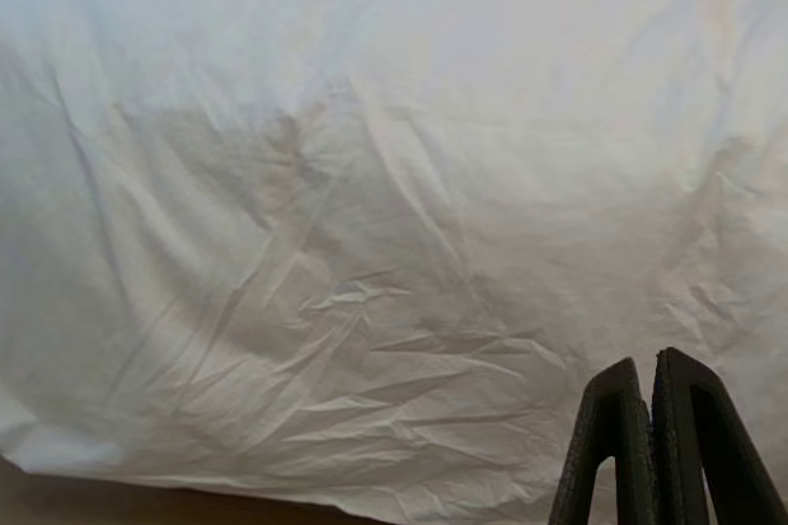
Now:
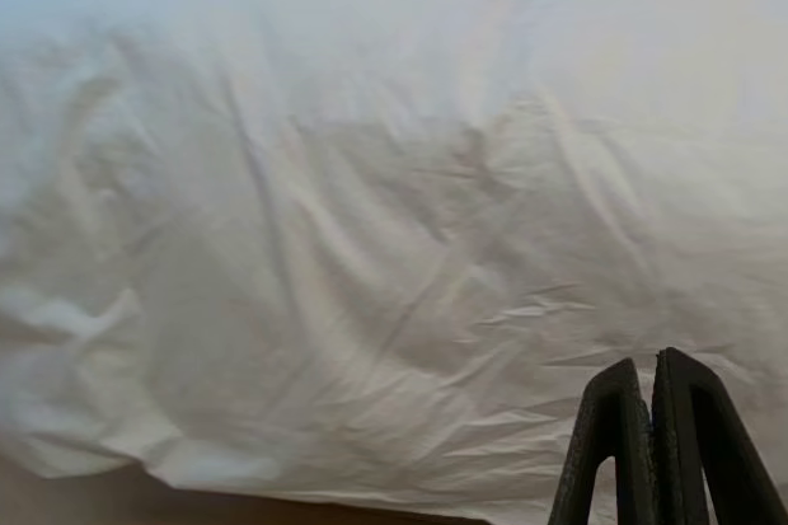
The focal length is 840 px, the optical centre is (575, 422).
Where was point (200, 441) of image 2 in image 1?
[53, 426]
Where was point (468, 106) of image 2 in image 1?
[285, 93]
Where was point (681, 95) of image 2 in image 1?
[493, 82]
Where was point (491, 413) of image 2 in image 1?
[326, 399]
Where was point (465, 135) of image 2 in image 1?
[280, 122]
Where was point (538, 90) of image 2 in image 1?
[352, 77]
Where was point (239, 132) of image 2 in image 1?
[65, 119]
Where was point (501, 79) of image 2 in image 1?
[317, 66]
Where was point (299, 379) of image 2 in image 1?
[135, 364]
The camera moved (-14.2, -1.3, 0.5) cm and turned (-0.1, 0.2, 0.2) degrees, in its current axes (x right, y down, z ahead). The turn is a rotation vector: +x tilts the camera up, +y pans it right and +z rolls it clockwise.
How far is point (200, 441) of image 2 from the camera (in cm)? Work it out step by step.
Match in image 1: (53, 426)
Lens distortion: small
With the camera's turn undone = (53, 426) rotated by (0.1, -0.2, -0.2) degrees = (49, 426)
Shift in x = 49 - 200 = -151 px
Pixels from centre = 49 - 575 = -526 px
Depth = (focal length * move right - pixels from centre * move ahead) / shift = (840 * (-14.2) - (-526) * 0.5) / (-151) = (-11928 - (-263)) / (-151) = -11665 / (-151) = 77.3 cm
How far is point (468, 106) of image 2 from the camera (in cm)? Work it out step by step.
Match in image 1: (285, 93)
Lens distortion: small
With the camera's turn undone = (285, 93) rotated by (0.1, -0.2, -0.2) degrees = (280, 92)
Shift in x = 280 - 468 = -188 px
Pixels from centre = 280 - 575 = -295 px
Depth = (focal length * move right - pixels from centre * move ahead) / shift = (840 * (-14.2) - (-295) * 0.5) / (-188) = (-11928 - (-147.5)) / (-188) = -11780.5 / (-188) = 62.7 cm
